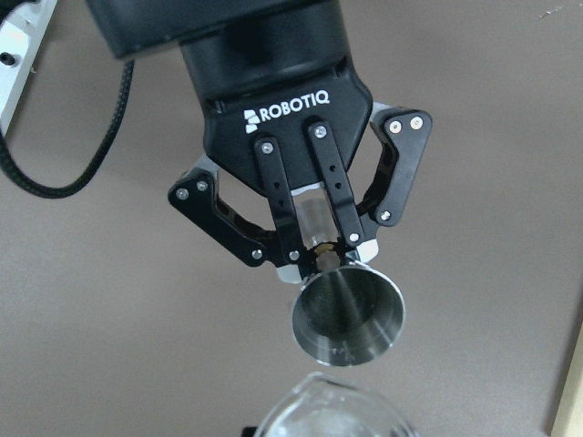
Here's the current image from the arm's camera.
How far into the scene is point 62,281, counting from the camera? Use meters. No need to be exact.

0.38

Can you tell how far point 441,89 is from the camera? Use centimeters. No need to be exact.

41

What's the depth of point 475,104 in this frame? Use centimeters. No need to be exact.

41

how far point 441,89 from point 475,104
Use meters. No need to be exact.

0.04

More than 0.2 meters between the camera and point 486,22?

Yes

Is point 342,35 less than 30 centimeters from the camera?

Yes

